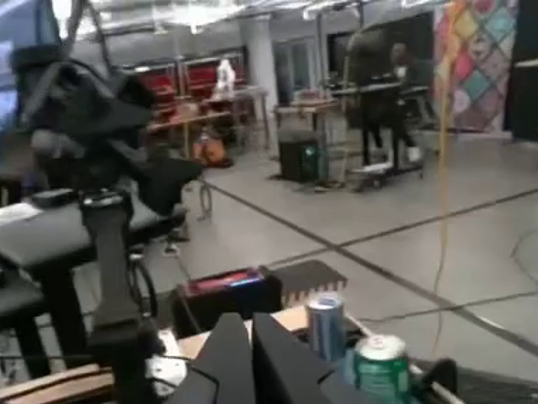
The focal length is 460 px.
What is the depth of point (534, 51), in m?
4.51
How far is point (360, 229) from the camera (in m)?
3.59
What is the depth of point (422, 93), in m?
5.06
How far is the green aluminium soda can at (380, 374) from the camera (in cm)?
51.2
